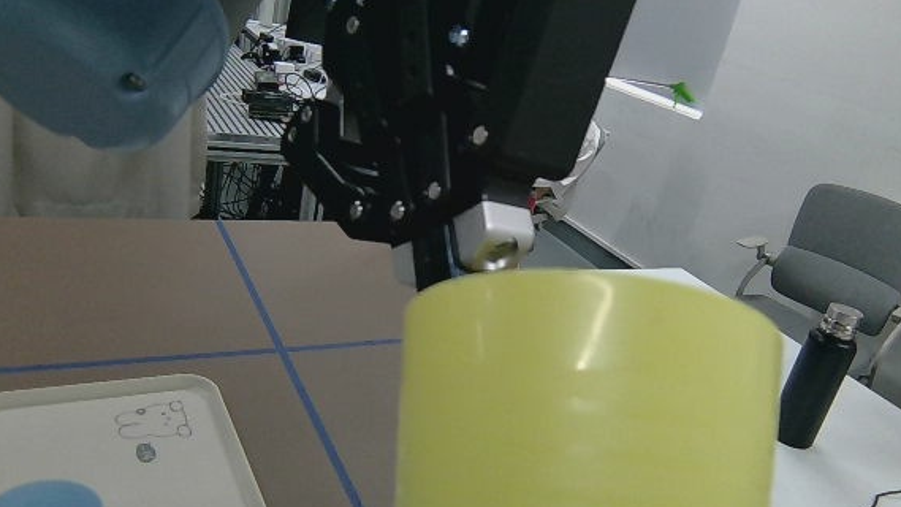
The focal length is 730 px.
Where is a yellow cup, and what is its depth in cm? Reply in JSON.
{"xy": [588, 412], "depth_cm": 10.4}
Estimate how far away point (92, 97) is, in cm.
24.8
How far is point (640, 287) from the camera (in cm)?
10.8
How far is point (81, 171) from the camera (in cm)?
160.3
